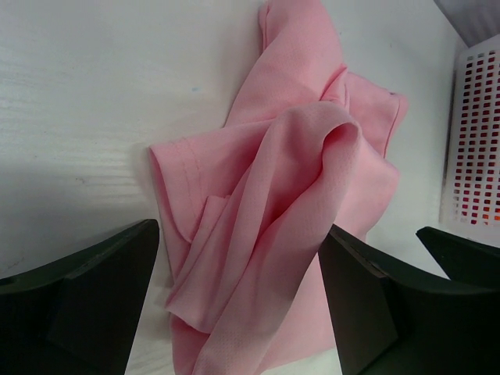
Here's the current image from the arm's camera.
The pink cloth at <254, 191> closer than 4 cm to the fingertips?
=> yes
